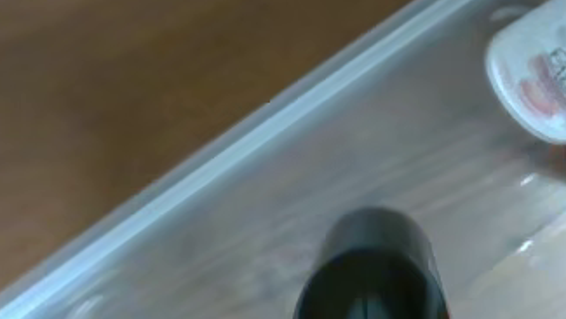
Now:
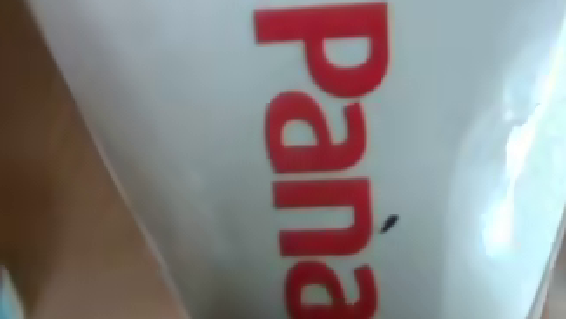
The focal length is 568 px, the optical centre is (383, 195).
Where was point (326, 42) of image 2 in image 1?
out of view
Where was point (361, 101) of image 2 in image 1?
out of view
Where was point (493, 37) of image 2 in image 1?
out of view
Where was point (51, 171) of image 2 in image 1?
out of view
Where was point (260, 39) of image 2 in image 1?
out of view
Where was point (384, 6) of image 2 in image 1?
out of view
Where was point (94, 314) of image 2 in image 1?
out of view
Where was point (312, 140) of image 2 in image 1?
out of view
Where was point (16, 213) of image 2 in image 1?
out of view
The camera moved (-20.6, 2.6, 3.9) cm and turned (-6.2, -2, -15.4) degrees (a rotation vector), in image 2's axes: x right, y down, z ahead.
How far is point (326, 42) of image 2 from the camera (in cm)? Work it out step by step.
Match in image 1: out of view, so can't triangulate
Estimated depth ≈ 5.2 cm
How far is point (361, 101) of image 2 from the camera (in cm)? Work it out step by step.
Match in image 1: out of view, so can't triangulate
Estimated depth ≈ 5.4 cm
